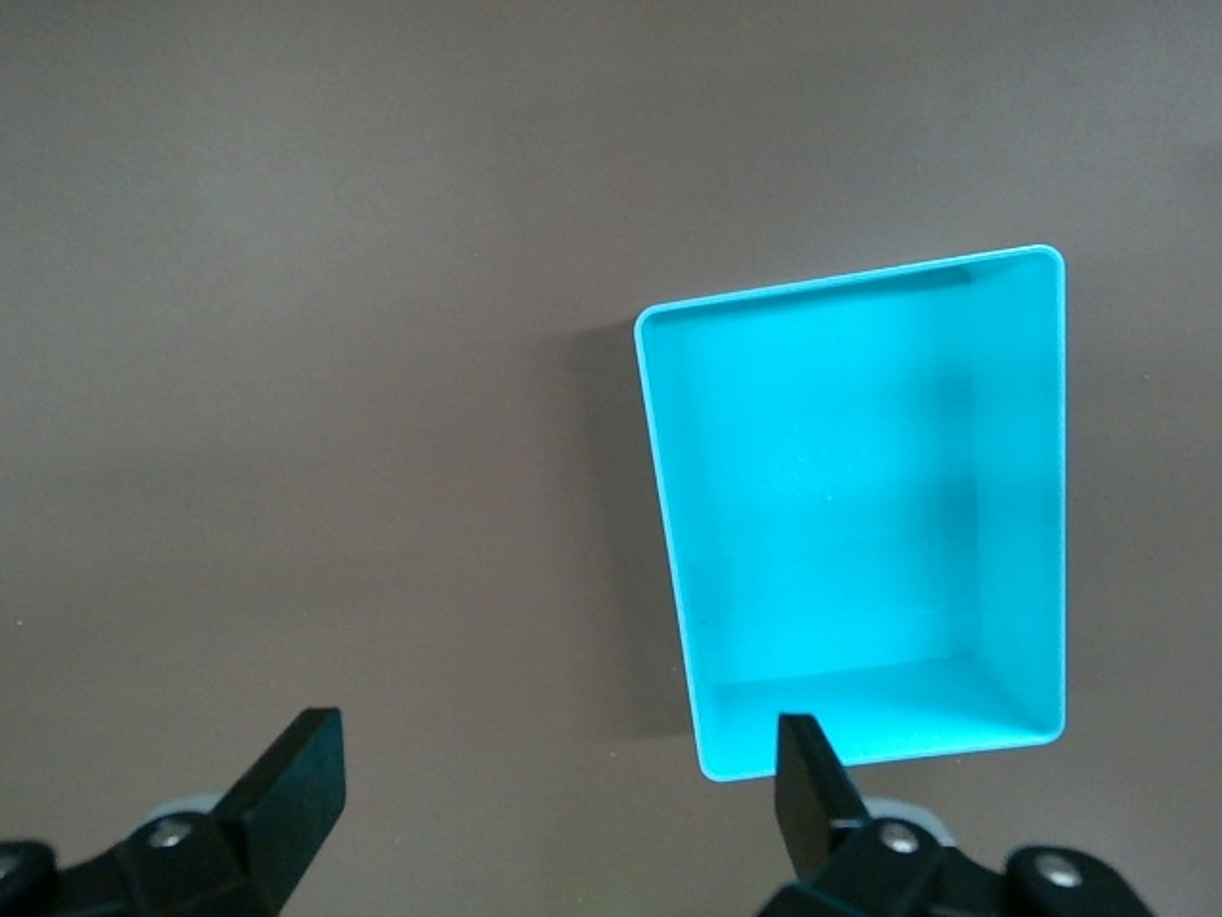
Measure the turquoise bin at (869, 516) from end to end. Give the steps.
True size ~ 32.9 cm
Edges: (845, 275), (914, 757)
Size in pixels = sqrt((914 - 845)**2 + (757 - 275)**2) = 487 px
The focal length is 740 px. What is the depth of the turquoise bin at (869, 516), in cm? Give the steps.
Depth = focal length * true size / size in pixels = 740 * 32.9 / 487 = 50.0 cm
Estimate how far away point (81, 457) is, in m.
0.558
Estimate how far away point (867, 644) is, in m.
0.576
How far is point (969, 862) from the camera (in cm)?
10.6
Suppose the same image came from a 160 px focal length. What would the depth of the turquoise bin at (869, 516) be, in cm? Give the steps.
Depth = focal length * true size / size in pixels = 160 * 32.9 / 487 = 10.8 cm
